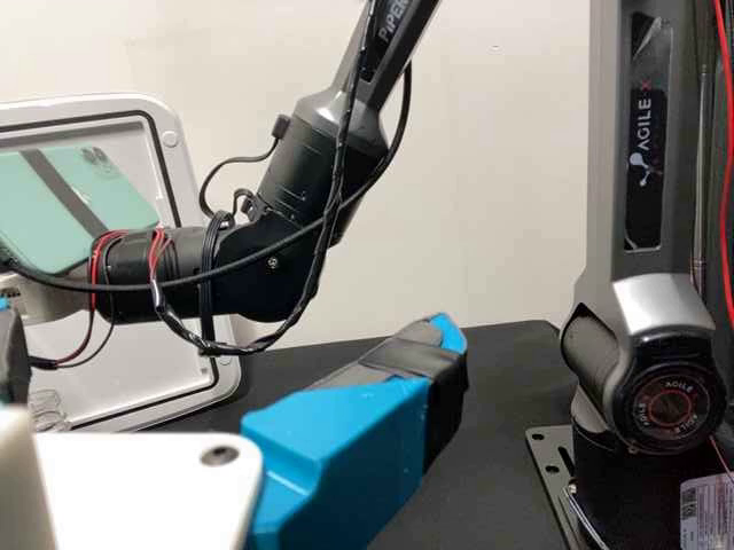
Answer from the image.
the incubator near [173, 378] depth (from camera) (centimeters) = 60.9
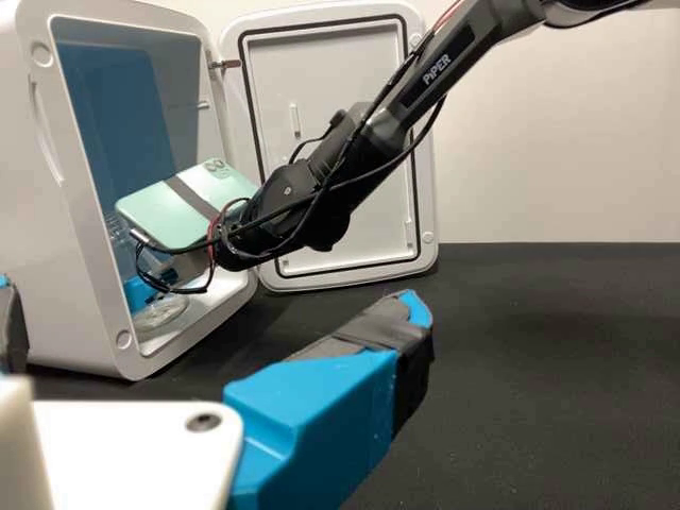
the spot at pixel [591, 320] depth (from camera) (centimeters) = 51.6
